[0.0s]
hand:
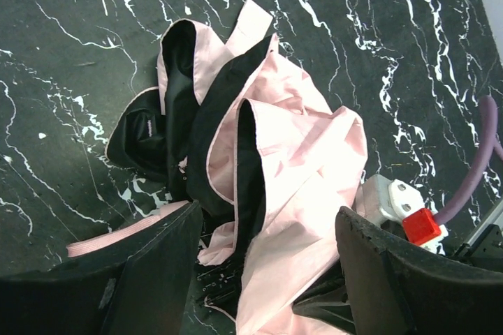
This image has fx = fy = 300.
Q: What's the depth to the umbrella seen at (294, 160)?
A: approx. 17.5 centimetres
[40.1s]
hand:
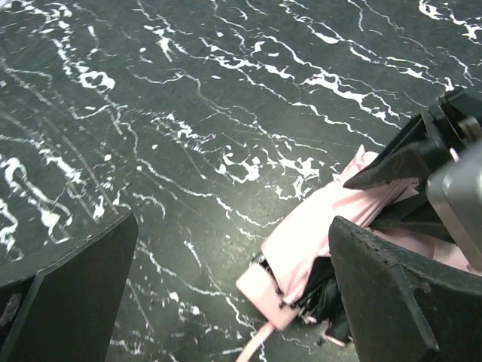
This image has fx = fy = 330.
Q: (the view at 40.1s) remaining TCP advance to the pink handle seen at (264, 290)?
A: approx. 1.3 centimetres
